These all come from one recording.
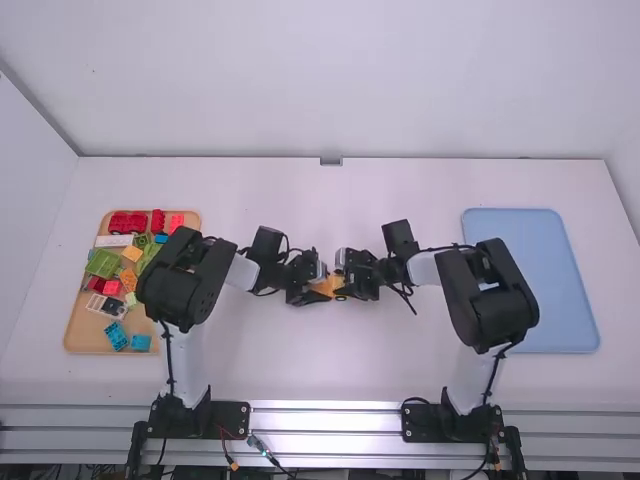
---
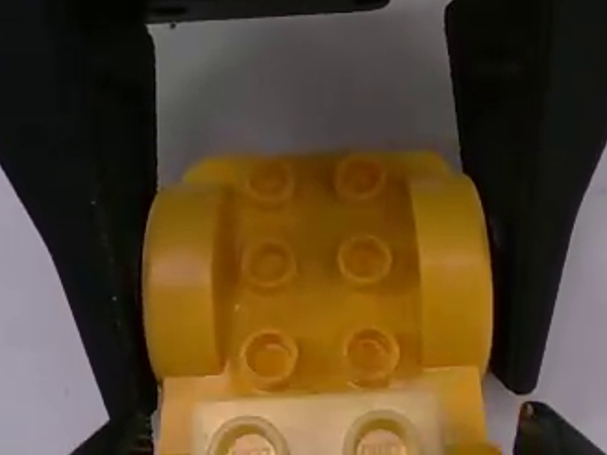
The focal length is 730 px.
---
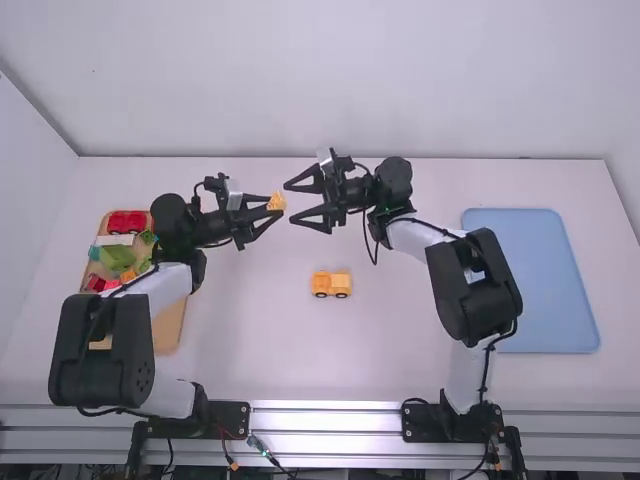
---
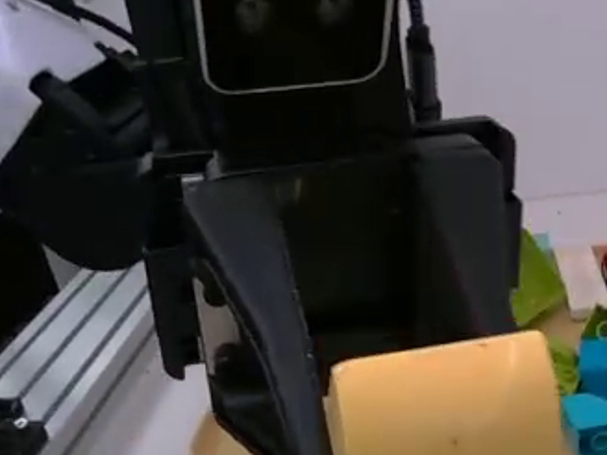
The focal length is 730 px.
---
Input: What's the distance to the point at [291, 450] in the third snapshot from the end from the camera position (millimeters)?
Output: 97 millimetres
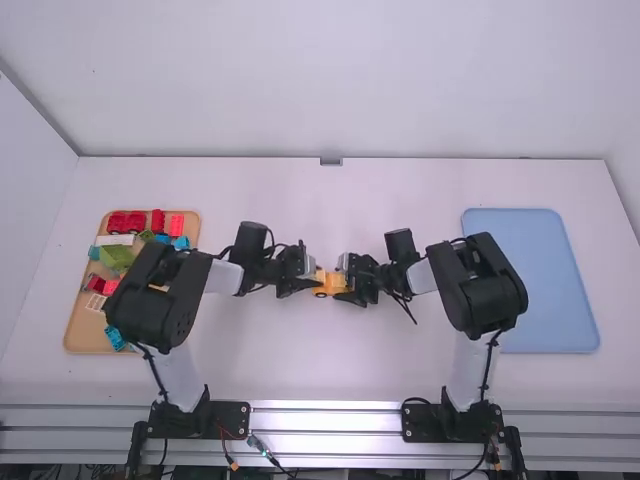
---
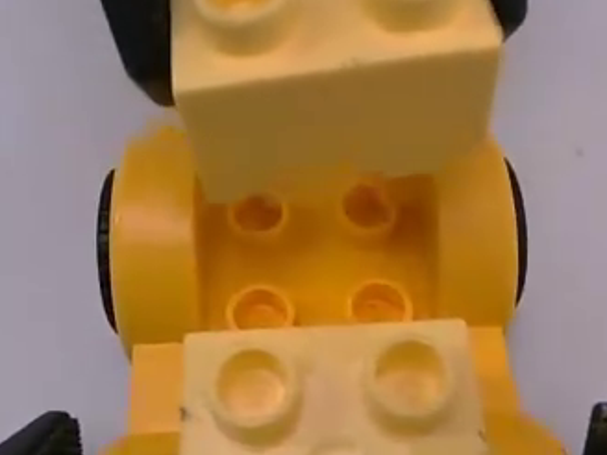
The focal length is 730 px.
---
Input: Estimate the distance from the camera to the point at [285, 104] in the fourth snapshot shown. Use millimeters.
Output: 190 millimetres
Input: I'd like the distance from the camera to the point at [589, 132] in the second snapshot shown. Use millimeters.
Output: 99 millimetres
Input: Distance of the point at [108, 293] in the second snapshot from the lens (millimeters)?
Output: 107 millimetres
